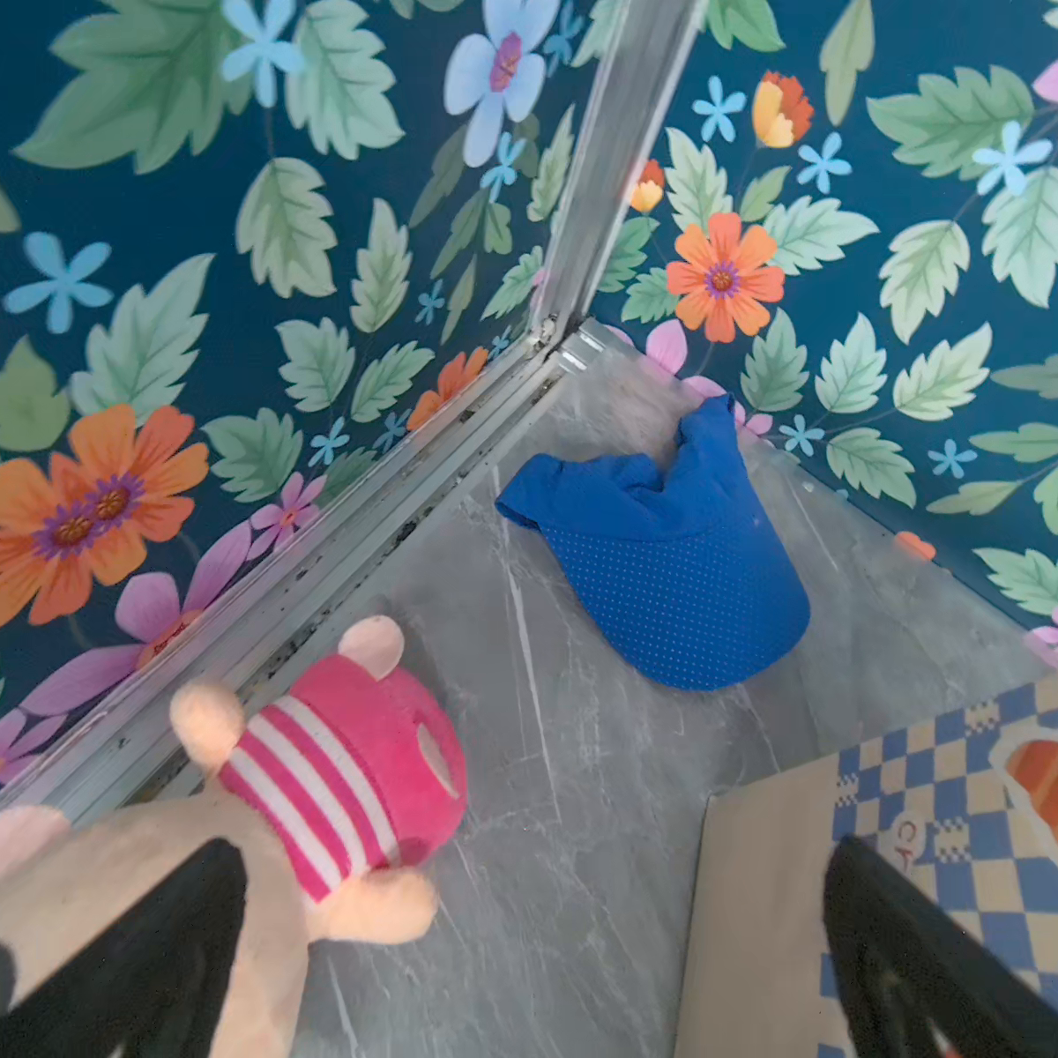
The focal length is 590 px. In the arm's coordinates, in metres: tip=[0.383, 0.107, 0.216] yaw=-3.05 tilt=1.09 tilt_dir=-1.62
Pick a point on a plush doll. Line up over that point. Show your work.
Plush doll: pixel (349, 778)
Going straight down, the gripper lands at: (426, 931)
Offset right in the picture ~ -0.034 m
Offset up in the picture ~ 0.043 m
Picture right, in the arm's axes = (cos(yaw), sin(yaw)) = (cos(-3.05), sin(-3.05)) = (-0.996, -0.091)
Picture up, in the arm's axes = (-sin(yaw), cos(yaw)) = (0.091, -0.996)
Move = offset right * picture right + offset up * picture up = -0.034 * (-0.996, -0.091) + 0.043 * (0.091, -0.996) = (0.038, -0.040) m
Goal = tip + move = (0.383, 0.107) + (0.038, -0.040) = (0.421, 0.067) m
Distance to move = sqrt(0.038**2 + (-0.040)**2) = 0.055 m
Lined up before moving (within 0.02 m)? 0.055 >= 0.02, so no
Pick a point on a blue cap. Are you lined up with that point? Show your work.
Blue cap: pixel (680, 566)
Going straight down, the gripper lands at: (426, 931)
Offset right in the picture ~ 0.133 m
Offset up in the picture ~ 0.174 m
Picture right, in the arm's axes = (cos(yaw), sin(yaw)) = (cos(-3.05), sin(-3.05)) = (-0.996, -0.091)
Picture up, in the arm's axes = (-sin(yaw), cos(yaw)) = (0.091, -0.996)
Move = offset right * picture right + offset up * picture up = 0.133 * (-0.996, -0.091) + 0.174 * (0.091, -0.996) = (-0.117, -0.185) m
Goal = tip + move = (0.383, 0.107) + (-0.117, -0.185) = (0.266, -0.078) m
Distance to move = sqrt((-0.117)**2 + (-0.185)**2) = 0.219 m
Lined up (within 0.02 m)? 0.219 >= 0.02, so no
